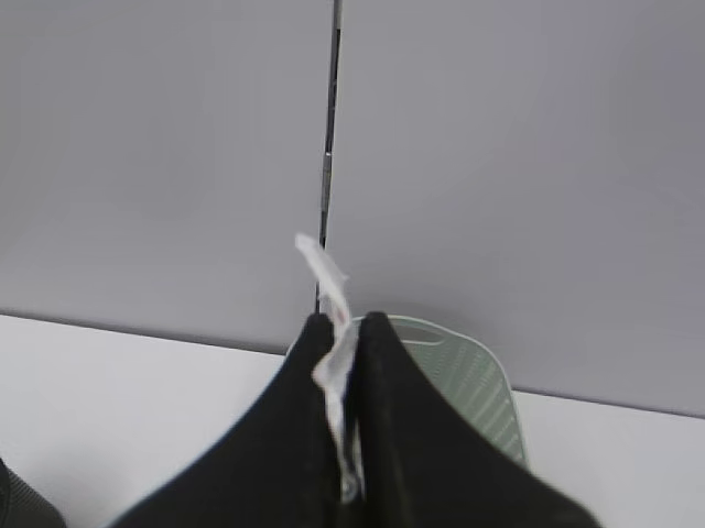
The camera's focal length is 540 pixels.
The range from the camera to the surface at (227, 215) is 33.7 cm.
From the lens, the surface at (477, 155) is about 29.2 cm away.
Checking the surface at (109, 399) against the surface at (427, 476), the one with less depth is the surface at (427, 476).
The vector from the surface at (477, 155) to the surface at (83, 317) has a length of 33.7 cm.
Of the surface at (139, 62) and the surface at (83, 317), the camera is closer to the surface at (139, 62).
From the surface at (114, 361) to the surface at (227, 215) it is 17.2 cm.
